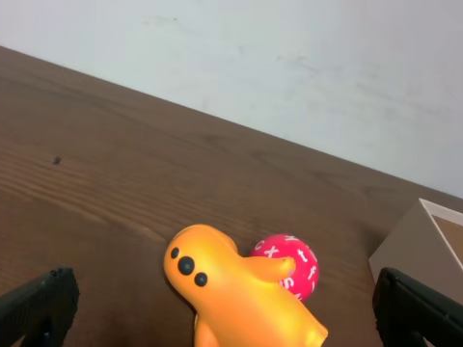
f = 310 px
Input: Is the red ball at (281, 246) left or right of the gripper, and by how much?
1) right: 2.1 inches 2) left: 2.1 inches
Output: 1)
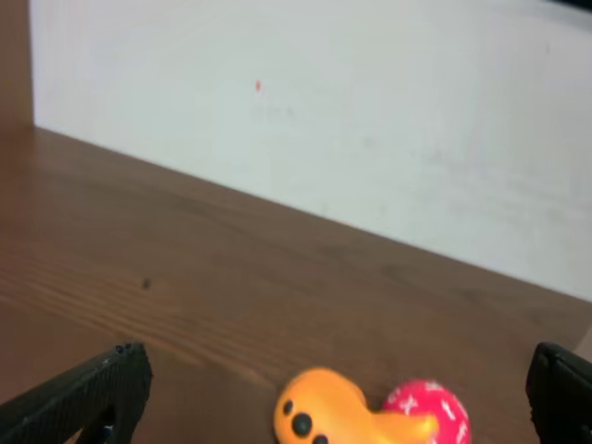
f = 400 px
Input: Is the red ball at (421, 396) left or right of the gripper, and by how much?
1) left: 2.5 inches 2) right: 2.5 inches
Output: 2)
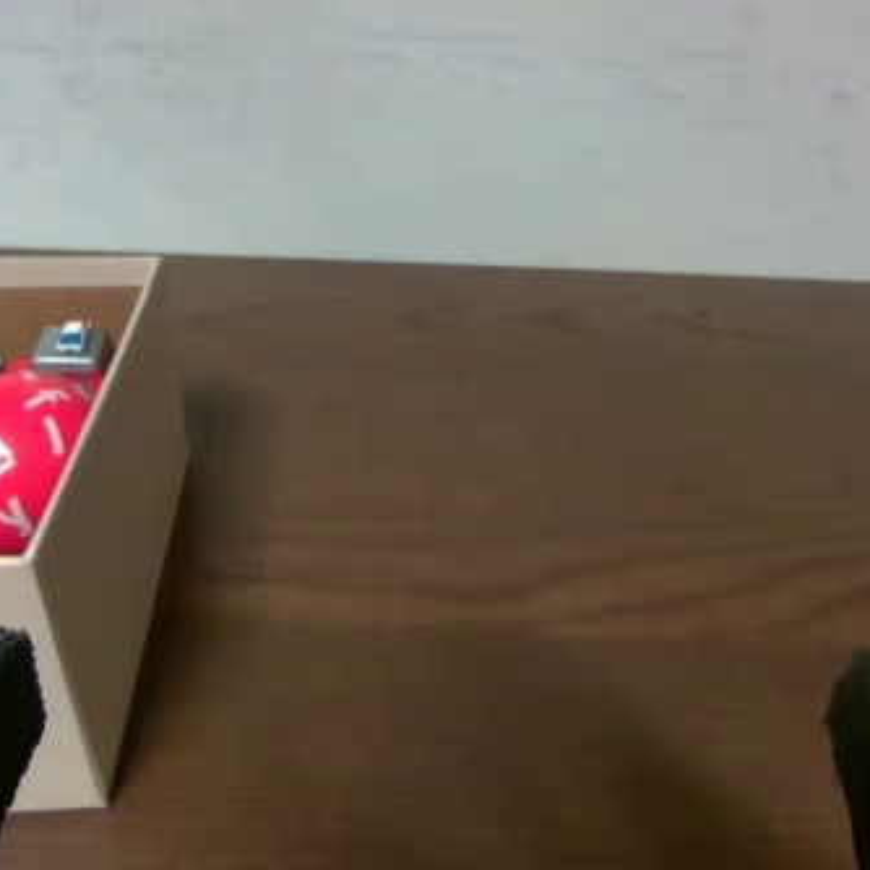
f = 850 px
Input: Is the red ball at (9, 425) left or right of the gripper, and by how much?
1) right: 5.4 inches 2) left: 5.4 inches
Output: 2)
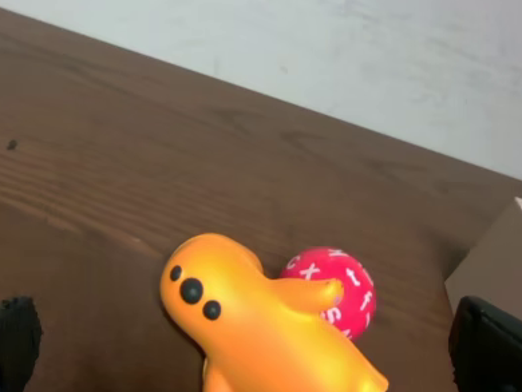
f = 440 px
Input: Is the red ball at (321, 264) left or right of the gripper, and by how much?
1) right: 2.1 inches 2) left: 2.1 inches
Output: 1)
